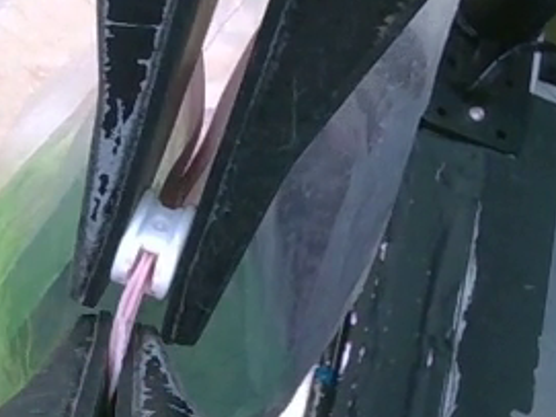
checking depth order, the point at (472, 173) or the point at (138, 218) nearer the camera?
point at (138, 218)

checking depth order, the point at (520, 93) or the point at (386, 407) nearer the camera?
point at (386, 407)

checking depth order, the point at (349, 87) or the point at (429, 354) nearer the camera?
point at (349, 87)

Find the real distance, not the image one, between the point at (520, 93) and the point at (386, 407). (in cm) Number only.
22.8

